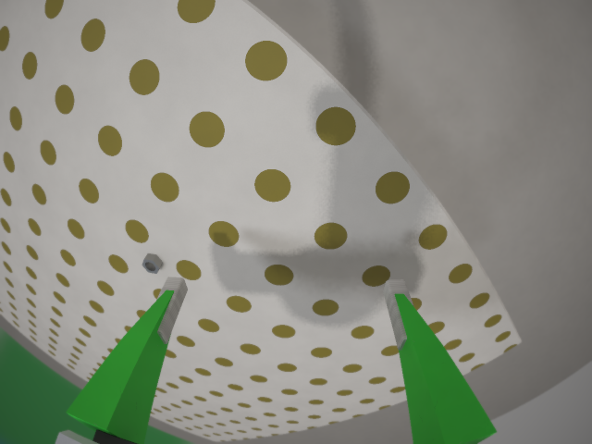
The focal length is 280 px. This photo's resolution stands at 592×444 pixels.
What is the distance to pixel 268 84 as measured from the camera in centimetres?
15.1

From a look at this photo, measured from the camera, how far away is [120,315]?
291 millimetres

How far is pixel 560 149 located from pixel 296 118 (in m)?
1.193

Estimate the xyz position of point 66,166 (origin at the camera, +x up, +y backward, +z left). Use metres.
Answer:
(0.047, -0.184, 0.198)

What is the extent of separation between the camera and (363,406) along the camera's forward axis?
1.284ft

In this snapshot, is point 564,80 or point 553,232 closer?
point 564,80

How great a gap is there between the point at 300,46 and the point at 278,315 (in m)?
0.225

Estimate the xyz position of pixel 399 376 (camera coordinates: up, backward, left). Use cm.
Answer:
(-21.1, -32.8, -14.0)

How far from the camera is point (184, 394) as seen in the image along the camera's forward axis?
41.4 cm

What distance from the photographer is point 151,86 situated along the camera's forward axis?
0.152 metres

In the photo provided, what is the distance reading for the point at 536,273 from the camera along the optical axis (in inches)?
42.19

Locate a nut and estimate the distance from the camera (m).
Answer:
(149,265), 0.231 m

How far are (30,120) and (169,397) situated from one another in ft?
1.670

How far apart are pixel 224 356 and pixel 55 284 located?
9.83 inches

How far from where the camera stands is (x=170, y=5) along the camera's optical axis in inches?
4.84

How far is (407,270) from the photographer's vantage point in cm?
22.2

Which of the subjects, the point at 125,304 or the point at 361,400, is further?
the point at 361,400

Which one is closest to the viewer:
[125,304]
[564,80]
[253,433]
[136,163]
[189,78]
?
[189,78]
